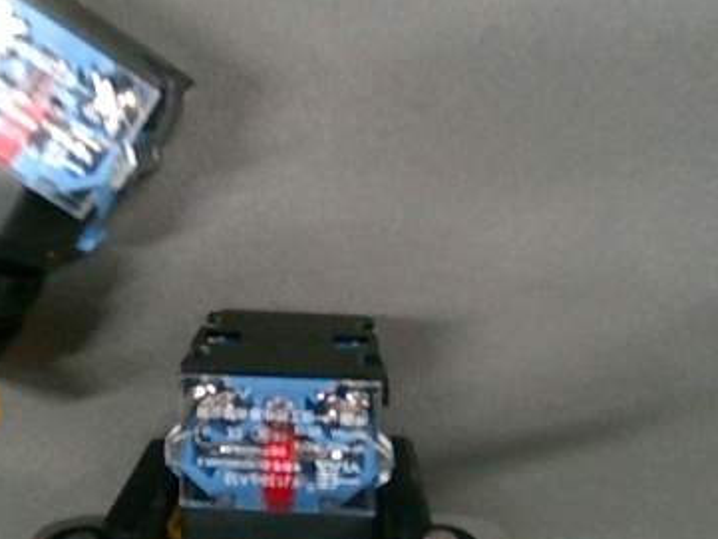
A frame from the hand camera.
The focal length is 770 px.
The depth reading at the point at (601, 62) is 140 mm.
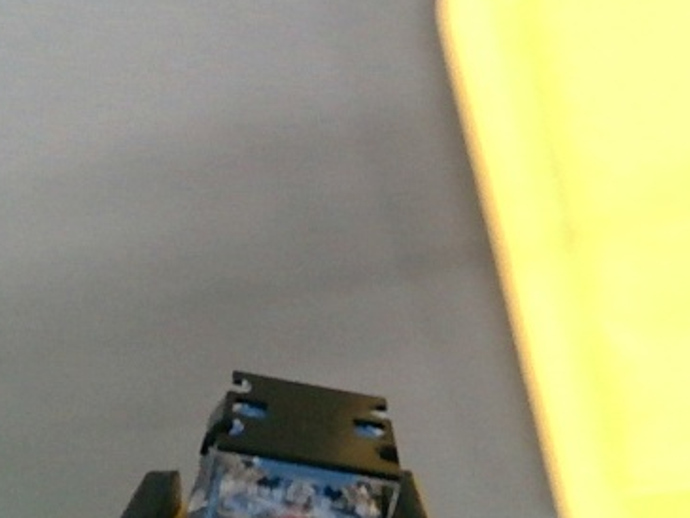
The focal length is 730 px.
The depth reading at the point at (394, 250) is 365 mm.
